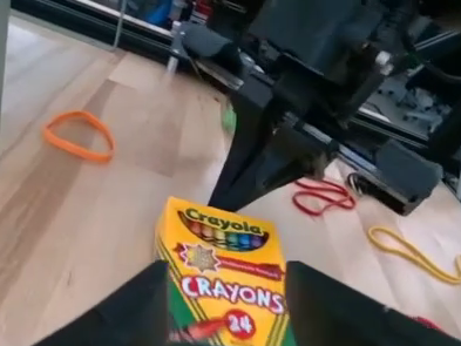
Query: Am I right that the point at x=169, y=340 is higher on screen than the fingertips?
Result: No.
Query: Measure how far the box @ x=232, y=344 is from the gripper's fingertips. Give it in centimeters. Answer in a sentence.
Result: Right now, the box @ x=232, y=344 is 6.4 centimeters from the gripper tips.
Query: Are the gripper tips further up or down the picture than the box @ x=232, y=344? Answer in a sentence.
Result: The gripper tips are further up in the picture.
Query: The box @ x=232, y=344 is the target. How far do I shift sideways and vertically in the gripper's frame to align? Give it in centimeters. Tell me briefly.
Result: Shift 0.6 centimeters right and 5.2 centimeters down.
